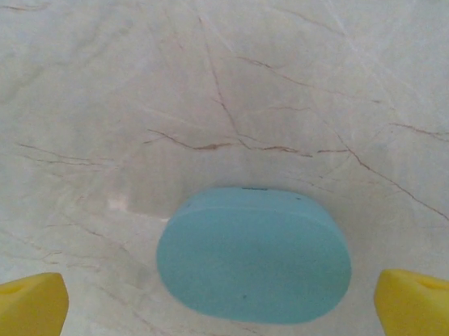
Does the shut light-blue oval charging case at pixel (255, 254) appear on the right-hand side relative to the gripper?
yes
